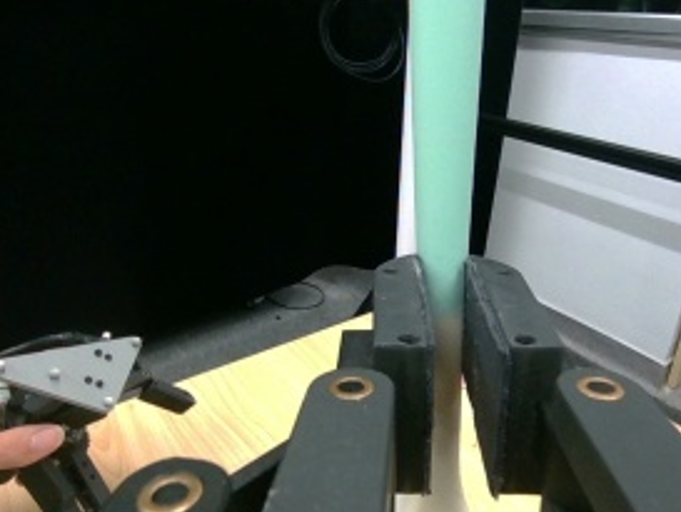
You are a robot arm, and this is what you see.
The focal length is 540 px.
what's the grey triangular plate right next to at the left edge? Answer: a human finger
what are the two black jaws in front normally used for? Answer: gripping objects
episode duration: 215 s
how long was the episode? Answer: 215 s
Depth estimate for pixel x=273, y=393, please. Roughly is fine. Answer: 23 in.
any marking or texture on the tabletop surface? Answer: light wood grain
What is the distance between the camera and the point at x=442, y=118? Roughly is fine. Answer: 3 in.
